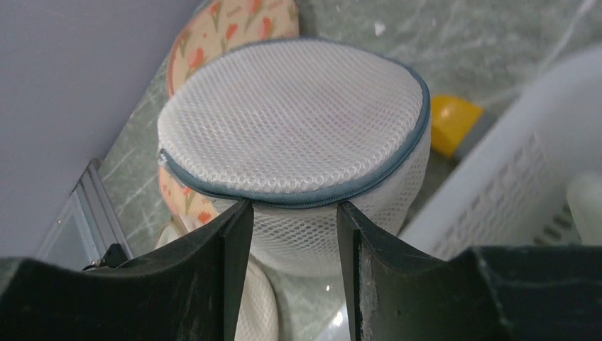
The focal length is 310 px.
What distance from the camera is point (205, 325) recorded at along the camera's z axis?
8.1 centimetres

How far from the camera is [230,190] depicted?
0.143 m

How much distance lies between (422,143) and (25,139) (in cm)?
59.3

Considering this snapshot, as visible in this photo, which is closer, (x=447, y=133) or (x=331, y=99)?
(x=331, y=99)

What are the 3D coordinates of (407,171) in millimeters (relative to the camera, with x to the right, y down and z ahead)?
(54, 1, 164)

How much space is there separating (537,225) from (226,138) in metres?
0.211

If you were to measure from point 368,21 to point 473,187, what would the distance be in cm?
23.9

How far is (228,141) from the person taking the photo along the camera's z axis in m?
0.159

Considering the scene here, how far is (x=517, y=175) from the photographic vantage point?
15.3cm

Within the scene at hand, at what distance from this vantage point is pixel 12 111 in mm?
446

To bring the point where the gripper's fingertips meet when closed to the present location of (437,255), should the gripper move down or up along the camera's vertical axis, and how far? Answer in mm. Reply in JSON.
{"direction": "down", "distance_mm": 24}

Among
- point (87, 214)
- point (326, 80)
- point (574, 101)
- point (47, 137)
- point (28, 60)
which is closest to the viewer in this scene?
point (574, 101)

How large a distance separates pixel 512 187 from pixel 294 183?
0.112 meters

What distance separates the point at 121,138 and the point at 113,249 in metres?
0.193

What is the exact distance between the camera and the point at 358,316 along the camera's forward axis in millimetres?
91

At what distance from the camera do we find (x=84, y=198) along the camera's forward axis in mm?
555

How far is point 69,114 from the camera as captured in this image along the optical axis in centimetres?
49.4

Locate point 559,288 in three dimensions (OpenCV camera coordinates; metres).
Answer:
(0.026, 0.012, 0.031)

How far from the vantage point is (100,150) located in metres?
0.564

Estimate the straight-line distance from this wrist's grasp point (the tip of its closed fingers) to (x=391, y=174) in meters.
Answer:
0.050

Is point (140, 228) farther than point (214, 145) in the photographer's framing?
Yes

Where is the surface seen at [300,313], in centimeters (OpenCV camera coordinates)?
(-0.6, 13.9, 29.5)

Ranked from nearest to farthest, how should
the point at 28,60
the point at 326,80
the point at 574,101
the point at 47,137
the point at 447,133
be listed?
1. the point at 574,101
2. the point at 326,80
3. the point at 447,133
4. the point at 28,60
5. the point at 47,137

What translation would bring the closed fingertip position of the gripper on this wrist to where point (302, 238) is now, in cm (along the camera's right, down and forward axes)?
(0.4, 1.8, 1.4)

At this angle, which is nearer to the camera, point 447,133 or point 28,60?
point 447,133

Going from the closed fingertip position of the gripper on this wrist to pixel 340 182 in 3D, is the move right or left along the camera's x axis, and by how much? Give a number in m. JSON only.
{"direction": "right", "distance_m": 0.021}

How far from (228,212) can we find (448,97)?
202 millimetres
